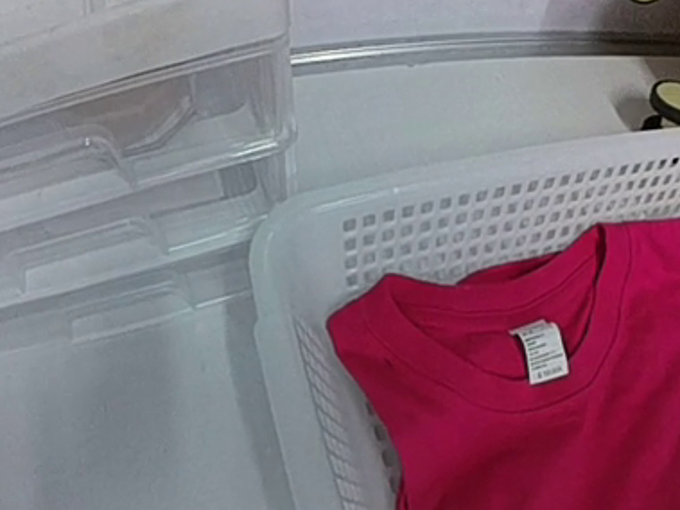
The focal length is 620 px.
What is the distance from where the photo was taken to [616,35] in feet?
1.813

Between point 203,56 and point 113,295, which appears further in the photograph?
point 113,295

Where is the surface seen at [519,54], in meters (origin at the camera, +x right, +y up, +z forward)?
(0.160, 0.182, 0.519)

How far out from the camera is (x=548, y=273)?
35.0 centimetres

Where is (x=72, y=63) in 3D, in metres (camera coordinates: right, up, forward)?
(-0.093, 0.069, 0.196)

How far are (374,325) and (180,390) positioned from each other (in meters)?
0.125

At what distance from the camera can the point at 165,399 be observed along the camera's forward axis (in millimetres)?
350

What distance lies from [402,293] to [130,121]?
0.558 ft

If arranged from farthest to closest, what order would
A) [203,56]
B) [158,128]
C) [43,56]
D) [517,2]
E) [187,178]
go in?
[517,2] > [187,178] > [158,128] > [203,56] > [43,56]

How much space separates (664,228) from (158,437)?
0.340 m

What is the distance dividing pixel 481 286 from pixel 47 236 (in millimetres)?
237

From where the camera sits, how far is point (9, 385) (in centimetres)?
35.1

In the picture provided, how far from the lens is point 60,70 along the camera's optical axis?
19.6 centimetres

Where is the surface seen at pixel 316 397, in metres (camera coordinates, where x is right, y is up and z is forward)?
(-0.010, -0.061, 0.260)

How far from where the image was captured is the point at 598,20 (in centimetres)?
54.6

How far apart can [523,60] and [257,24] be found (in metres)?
0.363

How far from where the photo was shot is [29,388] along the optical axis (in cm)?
35.0

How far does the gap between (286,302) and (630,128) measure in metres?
0.358

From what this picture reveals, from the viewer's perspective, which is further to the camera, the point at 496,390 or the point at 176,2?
the point at 496,390

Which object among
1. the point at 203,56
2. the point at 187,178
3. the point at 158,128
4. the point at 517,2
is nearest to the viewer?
the point at 203,56

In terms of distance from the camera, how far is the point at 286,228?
0.950 ft

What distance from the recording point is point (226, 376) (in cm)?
35.9
